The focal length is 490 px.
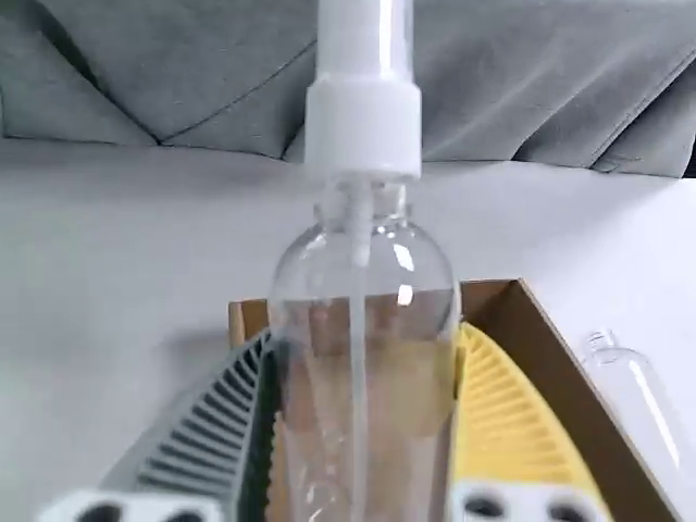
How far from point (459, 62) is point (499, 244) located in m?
0.148

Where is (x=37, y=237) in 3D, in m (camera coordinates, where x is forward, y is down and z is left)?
(0.341, -0.017, 0.216)

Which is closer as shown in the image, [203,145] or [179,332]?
[179,332]

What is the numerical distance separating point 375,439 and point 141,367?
0.684 feet

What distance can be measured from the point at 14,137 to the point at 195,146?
15.5cm

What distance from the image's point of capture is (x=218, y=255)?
35.2 centimetres

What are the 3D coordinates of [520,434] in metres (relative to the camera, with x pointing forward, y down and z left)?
(0.090, 0.032, -0.031)

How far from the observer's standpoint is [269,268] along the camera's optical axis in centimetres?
34.9

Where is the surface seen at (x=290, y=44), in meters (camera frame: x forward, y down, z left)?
(0.354, -0.157, 0.042)

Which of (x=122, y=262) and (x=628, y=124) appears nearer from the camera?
(x=122, y=262)

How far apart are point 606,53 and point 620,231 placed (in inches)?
5.99

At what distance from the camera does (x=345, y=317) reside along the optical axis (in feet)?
0.324

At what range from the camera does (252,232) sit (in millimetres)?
378

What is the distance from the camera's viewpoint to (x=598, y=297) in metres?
0.369

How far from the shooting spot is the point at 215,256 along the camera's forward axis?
0.351m

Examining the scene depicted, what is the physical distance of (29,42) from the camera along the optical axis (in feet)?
1.144

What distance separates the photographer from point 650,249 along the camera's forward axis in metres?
0.427

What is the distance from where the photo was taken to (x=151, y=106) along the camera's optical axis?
403 mm

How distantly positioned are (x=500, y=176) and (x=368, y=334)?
43.3 cm

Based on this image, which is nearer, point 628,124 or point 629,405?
point 629,405

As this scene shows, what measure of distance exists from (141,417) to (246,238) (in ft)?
0.515
